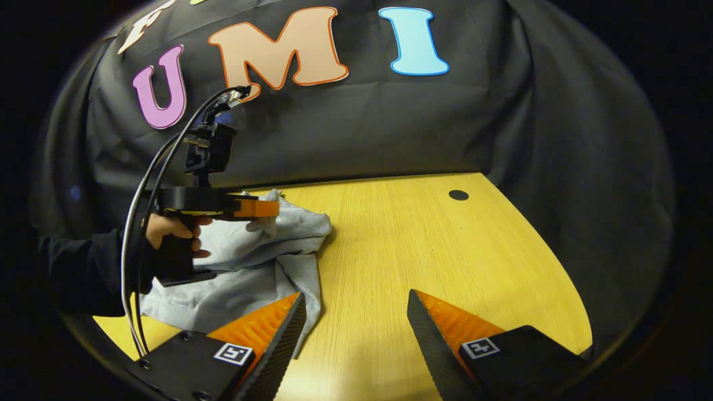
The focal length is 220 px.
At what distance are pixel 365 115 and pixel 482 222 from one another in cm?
42.6

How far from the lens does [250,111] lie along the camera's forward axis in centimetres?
52.2

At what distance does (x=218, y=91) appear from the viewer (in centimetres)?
45.8

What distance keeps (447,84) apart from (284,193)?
61.2 cm

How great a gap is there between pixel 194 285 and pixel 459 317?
17.98 inches

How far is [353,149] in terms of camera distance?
60.8cm

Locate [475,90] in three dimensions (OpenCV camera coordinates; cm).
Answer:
(35.1, -37.1, 49.3)

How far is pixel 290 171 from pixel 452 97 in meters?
0.550

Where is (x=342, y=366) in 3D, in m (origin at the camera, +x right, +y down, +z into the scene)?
(-0.017, 0.241, 0.201)

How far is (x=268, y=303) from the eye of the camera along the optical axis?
0.287 metres

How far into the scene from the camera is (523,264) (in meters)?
0.304

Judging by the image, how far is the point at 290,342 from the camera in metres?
0.095

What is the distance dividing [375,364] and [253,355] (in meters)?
0.224

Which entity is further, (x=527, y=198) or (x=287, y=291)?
(x=527, y=198)

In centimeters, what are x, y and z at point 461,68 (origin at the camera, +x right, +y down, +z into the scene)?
(30.4, -43.3, 46.1)

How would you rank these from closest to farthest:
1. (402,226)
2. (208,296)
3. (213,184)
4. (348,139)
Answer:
1. (208,296)
2. (402,226)
3. (348,139)
4. (213,184)

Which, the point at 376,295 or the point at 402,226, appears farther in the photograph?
the point at 402,226

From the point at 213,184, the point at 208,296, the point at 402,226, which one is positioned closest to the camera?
the point at 208,296

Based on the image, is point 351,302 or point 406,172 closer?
point 351,302

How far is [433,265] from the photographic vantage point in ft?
1.137

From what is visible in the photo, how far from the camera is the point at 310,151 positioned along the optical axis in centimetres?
61.0

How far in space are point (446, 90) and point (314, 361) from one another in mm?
729

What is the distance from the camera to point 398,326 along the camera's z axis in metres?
0.251
